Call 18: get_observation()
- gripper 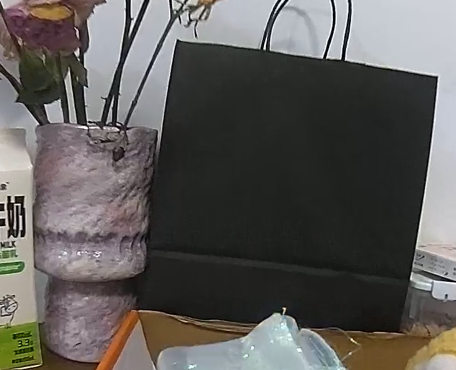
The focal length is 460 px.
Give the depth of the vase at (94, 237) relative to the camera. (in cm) 41.5 cm.
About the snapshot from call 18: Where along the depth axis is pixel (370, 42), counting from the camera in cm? 52.2 cm.
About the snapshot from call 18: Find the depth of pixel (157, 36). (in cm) 52.3 cm.
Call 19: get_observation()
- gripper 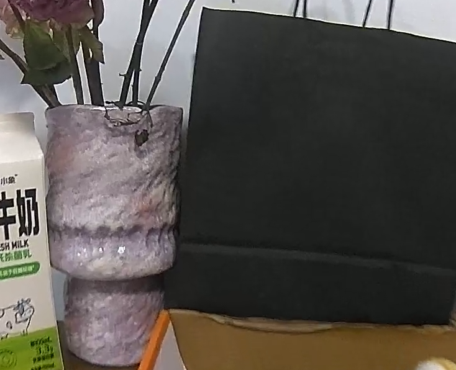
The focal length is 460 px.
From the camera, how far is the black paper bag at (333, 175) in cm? 37.7 cm.
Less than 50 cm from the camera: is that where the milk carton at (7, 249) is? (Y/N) Y.
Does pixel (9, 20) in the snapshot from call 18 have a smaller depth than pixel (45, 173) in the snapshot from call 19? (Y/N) Y.
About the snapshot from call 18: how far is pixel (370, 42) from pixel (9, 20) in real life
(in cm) 39.2 cm.
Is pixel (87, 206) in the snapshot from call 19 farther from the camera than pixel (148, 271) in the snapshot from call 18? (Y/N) N.
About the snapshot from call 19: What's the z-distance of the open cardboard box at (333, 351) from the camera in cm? 37.9 cm.
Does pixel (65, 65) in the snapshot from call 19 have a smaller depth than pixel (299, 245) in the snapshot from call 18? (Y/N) Y.
